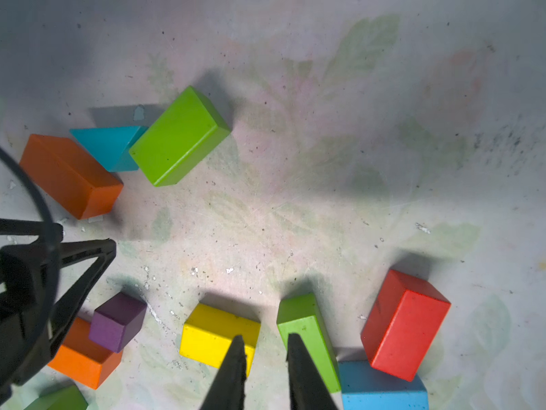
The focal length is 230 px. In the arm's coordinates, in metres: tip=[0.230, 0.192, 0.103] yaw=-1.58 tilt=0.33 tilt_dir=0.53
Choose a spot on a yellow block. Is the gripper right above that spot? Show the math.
Yellow block: pixel (211, 328)
Spot straight below the gripper: (280, 254)
Error right in the picture ~ -0.052 m
Error up in the picture ~ -0.051 m
Picture right, in the arm's axes = (cos(yaw), sin(yaw)) = (cos(-1.58), sin(-1.58)) = (-0.009, -1.000)
Picture up, in the arm's axes = (-sin(yaw), cos(yaw)) = (1.000, -0.009)
Move = error right * picture right + error up * picture up = -0.052 * (-0.009, -1.000) + (-0.051) * (1.000, -0.009) = (-0.051, 0.052) m
Target = tip + move = (0.230, 0.192) + (-0.051, 0.052) = (0.179, 0.244) m
Length of the move = sqrt((-0.051)**2 + 0.052**2) = 0.073 m
Lined up (within 0.02 m)? 0.073 >= 0.02, so no
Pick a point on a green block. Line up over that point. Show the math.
Green block: pixel (191, 128)
Spot straight below the gripper: (280, 254)
Error right in the picture ~ -0.057 m
Error up in the picture ~ 0.086 m
Picture right, in the arm's axes = (cos(yaw), sin(yaw)) = (cos(-1.58), sin(-1.58)) = (-0.009, -1.000)
Picture up, in the arm's axes = (-sin(yaw), cos(yaw)) = (1.000, -0.009)
Move = error right * picture right + error up * picture up = -0.057 * (-0.009, -1.000) + 0.086 * (1.000, -0.009) = (0.087, 0.056) m
Target = tip + move = (0.230, 0.192) + (0.087, 0.056) = (0.317, 0.248) m
Length of the move = sqrt(0.087**2 + 0.056**2) = 0.103 m
Already lined up (within 0.02 m)? 0.103 >= 0.02, so no
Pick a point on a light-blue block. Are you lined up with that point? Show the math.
Light-blue block: pixel (373, 389)
Spot straight below the gripper: (280, 254)
Error right in the picture ~ 0.071 m
Error up in the picture ~ -0.082 m
Picture right, in the arm's axes = (cos(yaw), sin(yaw)) = (cos(-1.58), sin(-1.58)) = (-0.009, -1.000)
Picture up, in the arm's axes = (-sin(yaw), cos(yaw)) = (1.000, -0.009)
Move = error right * picture right + error up * picture up = 0.071 * (-0.009, -1.000) + (-0.082) * (1.000, -0.009) = (-0.083, -0.070) m
Target = tip + move = (0.230, 0.192) + (-0.083, -0.070) = (0.147, 0.122) m
Length of the move = sqrt((-0.083)**2 + (-0.070)**2) = 0.109 m
Lined up (within 0.02 m)? 0.109 >= 0.02, so no
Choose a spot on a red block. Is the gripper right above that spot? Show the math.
Red block: pixel (412, 308)
Spot straight below the gripper: (280, 254)
Error right in the picture ~ 0.087 m
Error up in the picture ~ -0.017 m
Picture right, in the arm's axes = (cos(yaw), sin(yaw)) = (cos(-1.58), sin(-1.58)) = (-0.009, -1.000)
Picture up, in the arm's axes = (-sin(yaw), cos(yaw)) = (1.000, -0.009)
Move = error right * picture right + error up * picture up = 0.087 * (-0.009, -1.000) + (-0.017) * (1.000, -0.009) = (-0.018, -0.087) m
Target = tip + move = (0.230, 0.192) + (-0.018, -0.087) = (0.212, 0.105) m
Length of the move = sqrt((-0.018)**2 + (-0.087)**2) = 0.089 m
Lined up (within 0.02 m)? 0.089 >= 0.02, so no
